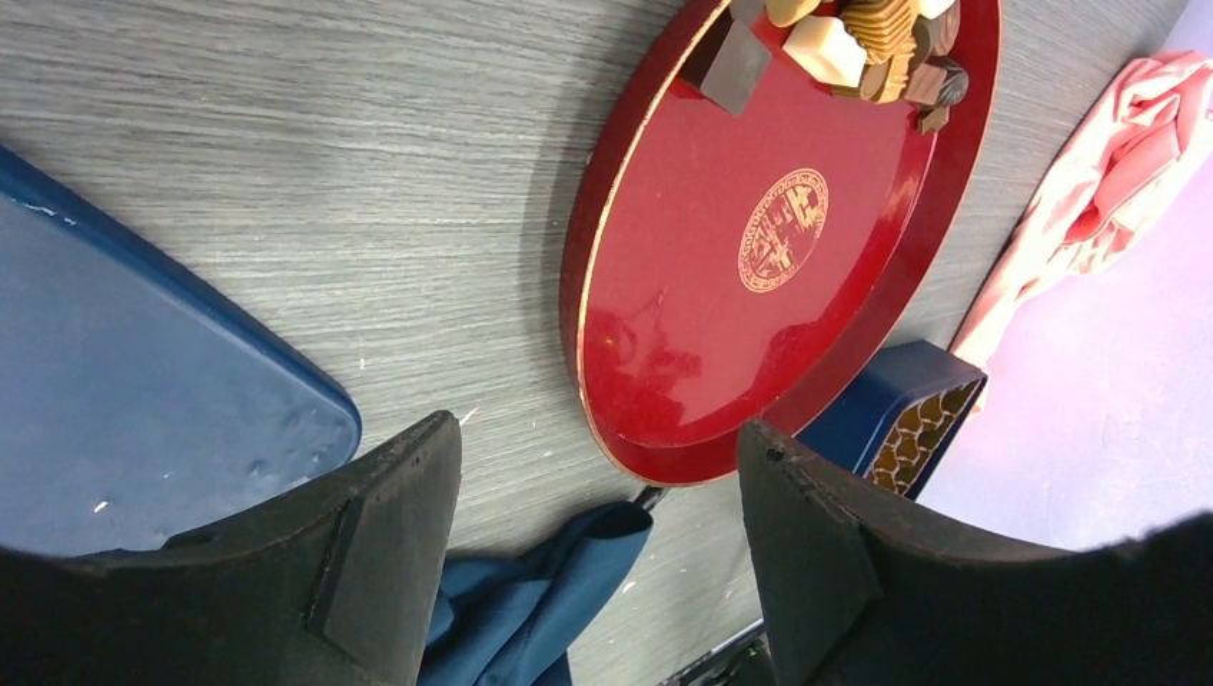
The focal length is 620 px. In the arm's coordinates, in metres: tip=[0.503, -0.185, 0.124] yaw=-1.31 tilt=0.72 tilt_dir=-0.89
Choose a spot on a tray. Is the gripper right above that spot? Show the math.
Tray: pixel (714, 342)
Going straight down, the gripper lands at: (418, 273)
Offset right in the image ≈ 0.156 m
Offset up in the image ≈ -0.092 m
Image right, in the arm's axes = (cos(yaw), sin(yaw)) = (cos(-1.31), sin(-1.31)) = (0.258, -0.966)
Image up, in the arm's axes = (-sin(yaw), cos(yaw)) = (0.966, 0.258)
Move = offset right × image right + offset up × image up = 0.156 × (0.258, -0.966) + (-0.092) × (0.966, 0.258) = (-0.049, -0.174) m
Goal = tip + move = (0.503, -0.185) + (-0.049, -0.174) = (0.454, -0.359) m
Distance to move = √((-0.049)² + (-0.174)²) = 0.181 m
Lined up (within 0.02 m)? 0.181 ≥ 0.02, so no
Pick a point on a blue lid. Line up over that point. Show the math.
Blue lid: pixel (175, 418)
Going straight down, the gripper lands at: (418, 273)
Offset right in the image ≈ -0.083 m
Offset up in the image ≈ -0.018 m
Image right, in the arm's axes = (cos(yaw), sin(yaw)) = (cos(-1.31), sin(-1.31)) = (0.258, -0.966)
Image up, in the arm's axes = (-sin(yaw), cos(yaw)) = (0.966, 0.258)
Move = offset right × image right + offset up × image up = -0.083 × (0.258, -0.966) + (-0.018) × (0.966, 0.258) = (-0.039, 0.076) m
Goal = tip + move = (0.503, -0.185) + (-0.039, 0.076) = (0.464, -0.109) m
Distance to move = √((-0.039)² + 0.076²) = 0.085 m
Lined up already (within 0.02 m)? 0.085 ≥ 0.02, so no
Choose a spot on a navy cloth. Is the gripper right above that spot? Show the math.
Navy cloth: pixel (515, 608)
Going straight down, the gripper lands at: (418, 273)
Offset right in the image ≈ 0.009 m
Offset up in the image ≈ -0.181 m
Image right, in the arm's axes = (cos(yaw), sin(yaw)) = (cos(-1.31), sin(-1.31)) = (0.258, -0.966)
Image up, in the arm's axes = (-sin(yaw), cos(yaw)) = (0.966, 0.258)
Move = offset right × image right + offset up × image up = 0.009 × (0.258, -0.966) + (-0.181) × (0.966, 0.258) = (-0.173, -0.055) m
Goal = tip + move = (0.503, -0.185) + (-0.173, -0.055) = (0.330, -0.240) m
Distance to move = √((-0.173)² + (-0.055)²) = 0.182 m
Lined up (within 0.02 m)? 0.182 ≥ 0.02, so no
